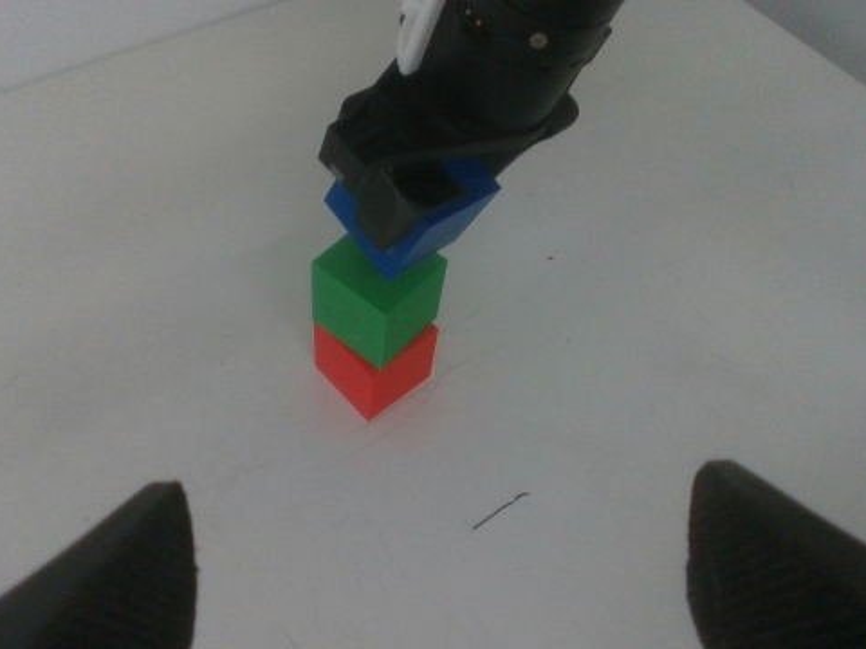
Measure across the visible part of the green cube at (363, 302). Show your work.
Actual span ≈ 6.7 cm
Edges: (312, 292), (434, 316)
Span in the image = √((434 - 312)² + (316 - 292)²) = 124 px
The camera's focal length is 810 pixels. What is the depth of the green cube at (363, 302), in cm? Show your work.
Depth = focal length · actual span / span in the image = 810 · 6.7 / 124 = 43.8 cm
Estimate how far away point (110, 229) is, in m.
0.566
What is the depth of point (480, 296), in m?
0.549
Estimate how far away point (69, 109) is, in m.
0.633
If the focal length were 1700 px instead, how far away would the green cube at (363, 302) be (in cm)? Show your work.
Depth = focal length · actual span / span in the image = 1700 · 6.7 / 124 = 91.9 cm
